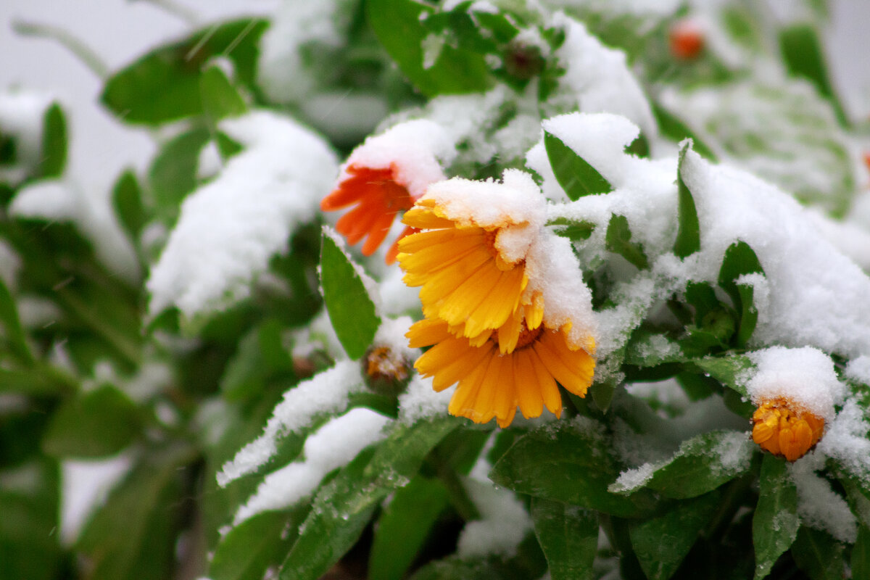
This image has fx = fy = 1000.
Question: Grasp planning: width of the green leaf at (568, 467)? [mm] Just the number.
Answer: 22

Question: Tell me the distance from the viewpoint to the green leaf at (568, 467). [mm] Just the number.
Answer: 261

